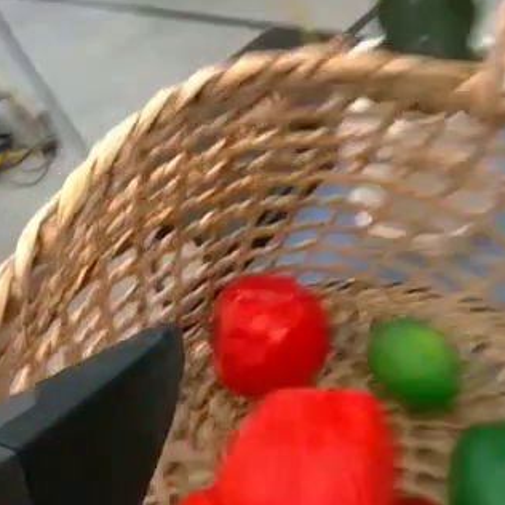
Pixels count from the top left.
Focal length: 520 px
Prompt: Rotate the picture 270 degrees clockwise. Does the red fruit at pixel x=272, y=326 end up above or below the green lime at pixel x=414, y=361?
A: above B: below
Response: B

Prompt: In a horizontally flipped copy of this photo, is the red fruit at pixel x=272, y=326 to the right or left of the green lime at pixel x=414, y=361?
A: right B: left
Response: A

